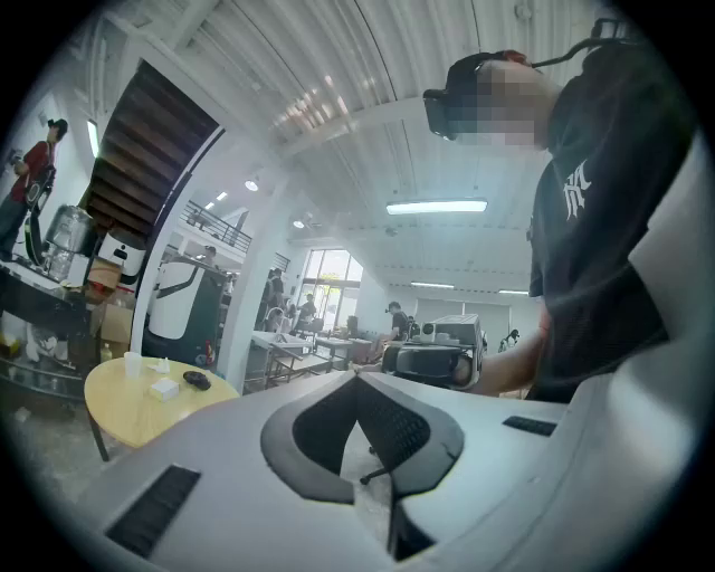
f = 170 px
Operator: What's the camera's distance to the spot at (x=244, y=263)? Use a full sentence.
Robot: Seen from the camera, the spot at (x=244, y=263) lies at a depth of 1.58 m.
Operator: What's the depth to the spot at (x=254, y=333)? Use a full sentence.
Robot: The spot at (x=254, y=333) sits 1.64 m from the camera.
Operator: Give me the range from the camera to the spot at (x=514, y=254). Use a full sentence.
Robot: As far as I can tell, the spot at (x=514, y=254) is 2.62 m from the camera.
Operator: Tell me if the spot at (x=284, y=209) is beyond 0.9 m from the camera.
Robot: Yes
